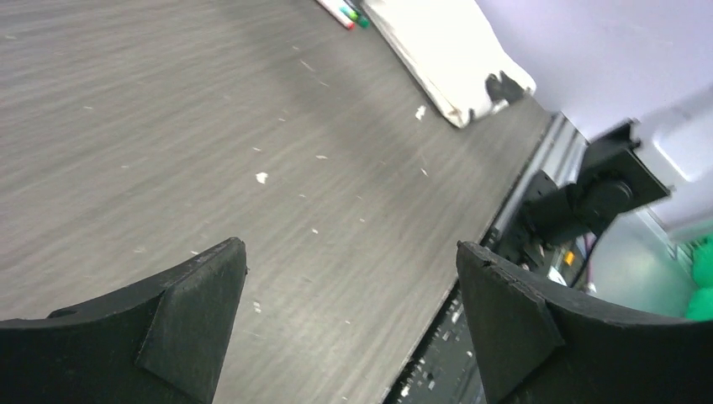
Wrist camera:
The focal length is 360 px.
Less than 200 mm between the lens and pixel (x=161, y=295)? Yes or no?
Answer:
Yes.
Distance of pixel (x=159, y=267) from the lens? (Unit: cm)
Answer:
I'd say 24 cm.
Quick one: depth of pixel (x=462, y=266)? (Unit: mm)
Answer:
I'd estimate 141 mm.
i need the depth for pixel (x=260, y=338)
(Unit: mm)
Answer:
It's about 248 mm away.
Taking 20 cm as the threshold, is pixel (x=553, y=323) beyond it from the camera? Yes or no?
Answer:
No.
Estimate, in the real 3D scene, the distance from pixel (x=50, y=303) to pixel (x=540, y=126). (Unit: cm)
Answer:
Roughly 64 cm in a straight line.
